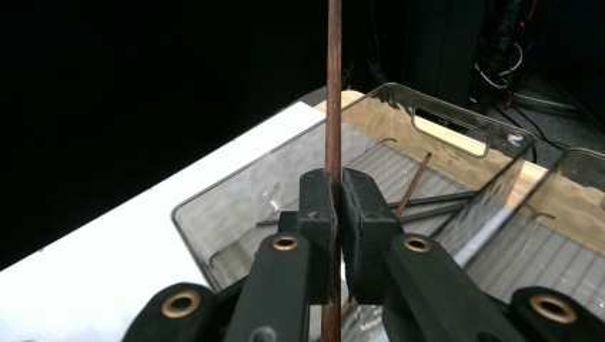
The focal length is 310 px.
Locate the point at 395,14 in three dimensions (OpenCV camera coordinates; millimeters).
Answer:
(357, -596, 1176)

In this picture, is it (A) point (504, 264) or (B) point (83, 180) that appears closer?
(A) point (504, 264)

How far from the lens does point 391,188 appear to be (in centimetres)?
32.4

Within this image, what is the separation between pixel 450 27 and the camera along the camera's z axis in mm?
1062

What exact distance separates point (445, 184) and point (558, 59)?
1.41 metres

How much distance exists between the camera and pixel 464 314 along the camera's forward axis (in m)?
0.05

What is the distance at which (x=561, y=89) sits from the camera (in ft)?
4.18

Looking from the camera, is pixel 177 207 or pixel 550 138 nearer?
pixel 177 207

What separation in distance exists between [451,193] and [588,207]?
0.10m

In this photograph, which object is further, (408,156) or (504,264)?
(408,156)

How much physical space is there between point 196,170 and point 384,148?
0.782 feet

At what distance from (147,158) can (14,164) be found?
0.17 metres

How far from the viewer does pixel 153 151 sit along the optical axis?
1.787ft

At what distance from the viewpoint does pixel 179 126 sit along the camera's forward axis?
22.08 inches

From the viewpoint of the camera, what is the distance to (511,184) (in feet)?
0.86

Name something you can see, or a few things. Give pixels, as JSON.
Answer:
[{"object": "thin brown chopstick", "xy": [333, 86]}]

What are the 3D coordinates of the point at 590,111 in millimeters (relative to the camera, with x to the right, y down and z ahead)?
(1066, -220, 1142)

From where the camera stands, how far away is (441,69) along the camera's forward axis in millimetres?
1173
